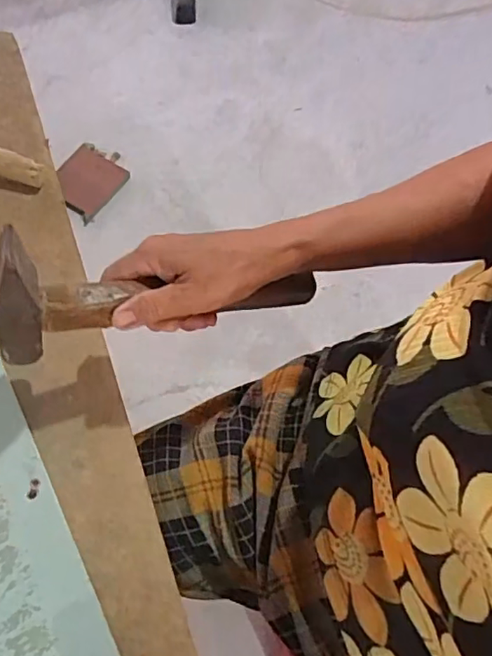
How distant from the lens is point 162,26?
4.576ft

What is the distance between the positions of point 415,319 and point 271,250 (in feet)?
0.368

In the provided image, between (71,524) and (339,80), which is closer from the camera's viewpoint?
(71,524)

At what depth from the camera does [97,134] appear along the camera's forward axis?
4.043 feet

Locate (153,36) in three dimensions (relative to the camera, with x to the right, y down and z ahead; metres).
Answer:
(-0.243, -0.739, 1.383)

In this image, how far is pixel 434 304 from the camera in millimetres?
302

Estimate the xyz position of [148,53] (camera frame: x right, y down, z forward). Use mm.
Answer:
(-253, -686, 1360)

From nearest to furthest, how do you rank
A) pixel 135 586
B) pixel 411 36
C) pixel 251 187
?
pixel 135 586
pixel 251 187
pixel 411 36

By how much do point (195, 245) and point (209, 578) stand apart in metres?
0.277

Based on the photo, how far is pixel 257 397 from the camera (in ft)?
1.631

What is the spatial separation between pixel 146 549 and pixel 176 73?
1.223 metres

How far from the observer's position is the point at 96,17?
138.0 centimetres

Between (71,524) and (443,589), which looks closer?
(443,589)

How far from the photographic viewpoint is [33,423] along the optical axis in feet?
1.393

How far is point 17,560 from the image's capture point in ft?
1.227

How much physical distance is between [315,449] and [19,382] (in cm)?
24.2

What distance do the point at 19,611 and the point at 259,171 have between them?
3.516ft

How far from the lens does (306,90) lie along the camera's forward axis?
4.476ft

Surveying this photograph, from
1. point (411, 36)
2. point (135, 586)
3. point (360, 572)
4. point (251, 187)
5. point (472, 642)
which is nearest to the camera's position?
point (472, 642)

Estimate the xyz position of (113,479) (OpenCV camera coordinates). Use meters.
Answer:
(-0.105, 0.118, 0.416)

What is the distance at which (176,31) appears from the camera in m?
1.401

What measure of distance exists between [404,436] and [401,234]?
0.169 metres

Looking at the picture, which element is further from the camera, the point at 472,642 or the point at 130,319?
the point at 130,319
